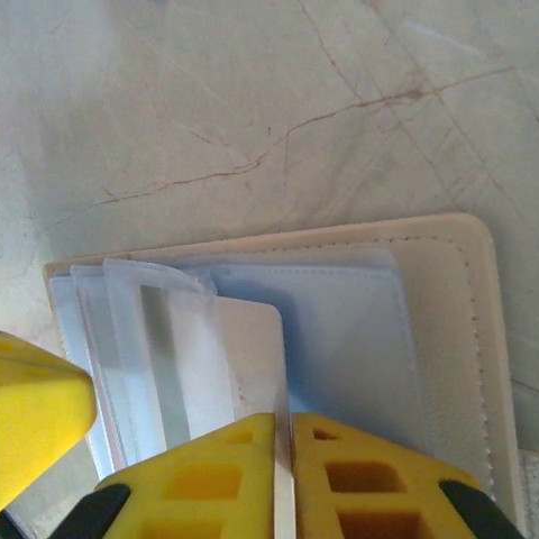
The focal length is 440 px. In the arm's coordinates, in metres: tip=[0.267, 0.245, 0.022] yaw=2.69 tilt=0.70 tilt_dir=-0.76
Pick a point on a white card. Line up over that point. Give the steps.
White card: pixel (252, 354)
Spot straight below the gripper: (316, 411)
Gap right in the image ≈ -0.011 m
Gap up in the image ≈ 0.014 m
Image right, in the arm's axes = (cos(yaw), sin(yaw)) = (cos(2.69), sin(2.69)) = (-0.900, 0.436)
Image up, in the arm's axes = (-sin(yaw), cos(yaw)) = (-0.436, -0.900)
Move = gap right · image right + gap up · image up = -0.011 · (-0.900, 0.436) + 0.014 · (-0.436, -0.900) = (0.004, -0.017) m
Goal = tip + move = (0.267, 0.245) + (0.004, -0.017) = (0.271, 0.228) m
Distance to move = √(0.004² + (-0.017)²) = 0.017 m
Already lined up (within 0.02 m)? 0.017 < 0.02, so yes
